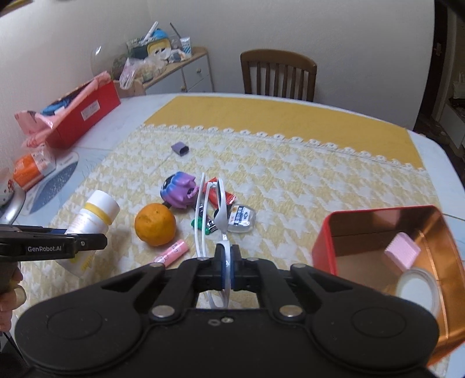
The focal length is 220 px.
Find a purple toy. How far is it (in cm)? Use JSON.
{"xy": [180, 189], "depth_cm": 28.2}
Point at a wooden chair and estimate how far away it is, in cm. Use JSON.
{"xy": [277, 76], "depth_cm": 100.9}
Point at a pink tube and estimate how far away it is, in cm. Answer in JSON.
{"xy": [171, 251], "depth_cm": 24.7}
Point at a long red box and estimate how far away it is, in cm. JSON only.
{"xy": [87, 113], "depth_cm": 56.0}
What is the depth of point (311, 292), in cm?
6.7
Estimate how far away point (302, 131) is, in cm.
40.8
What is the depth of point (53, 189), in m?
0.402
